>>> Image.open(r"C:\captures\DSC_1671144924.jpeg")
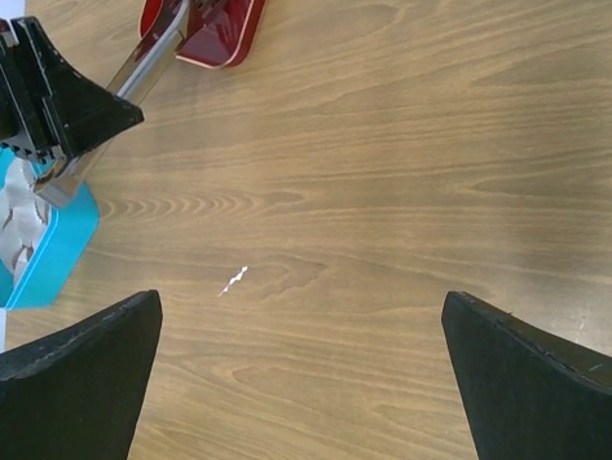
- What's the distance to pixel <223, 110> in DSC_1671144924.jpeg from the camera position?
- roughly 55.9 cm
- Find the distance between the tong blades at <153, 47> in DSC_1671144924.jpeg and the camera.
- roughly 45.6 cm
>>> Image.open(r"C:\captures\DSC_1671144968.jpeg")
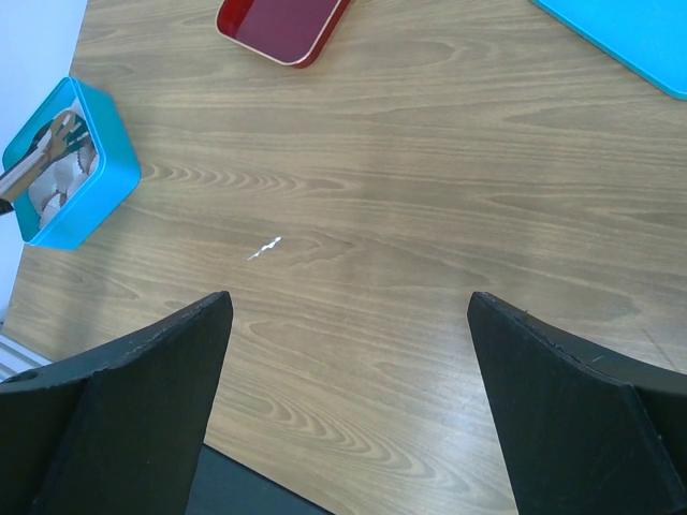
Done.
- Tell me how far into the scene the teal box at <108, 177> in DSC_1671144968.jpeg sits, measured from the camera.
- roughly 53.2 cm
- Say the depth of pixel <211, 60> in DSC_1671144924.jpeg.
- roughly 54.8 cm
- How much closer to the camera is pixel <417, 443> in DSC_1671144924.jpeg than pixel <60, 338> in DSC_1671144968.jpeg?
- 21.9 cm
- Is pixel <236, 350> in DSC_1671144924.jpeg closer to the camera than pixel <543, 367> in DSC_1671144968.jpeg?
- no
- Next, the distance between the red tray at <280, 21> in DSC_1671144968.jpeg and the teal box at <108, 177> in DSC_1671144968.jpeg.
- roughly 29.0 cm
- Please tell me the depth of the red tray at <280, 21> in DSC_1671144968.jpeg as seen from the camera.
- roughly 50.3 cm
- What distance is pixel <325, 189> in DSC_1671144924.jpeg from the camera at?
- roughly 46.2 cm
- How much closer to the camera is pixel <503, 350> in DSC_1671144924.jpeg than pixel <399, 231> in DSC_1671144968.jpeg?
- 29.3 cm
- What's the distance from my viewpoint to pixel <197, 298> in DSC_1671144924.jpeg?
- roughly 55.3 cm
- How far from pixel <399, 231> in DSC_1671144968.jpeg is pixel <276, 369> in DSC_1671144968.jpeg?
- roughly 19.2 cm
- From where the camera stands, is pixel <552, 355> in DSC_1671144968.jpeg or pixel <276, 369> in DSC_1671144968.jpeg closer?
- pixel <552, 355> in DSC_1671144968.jpeg
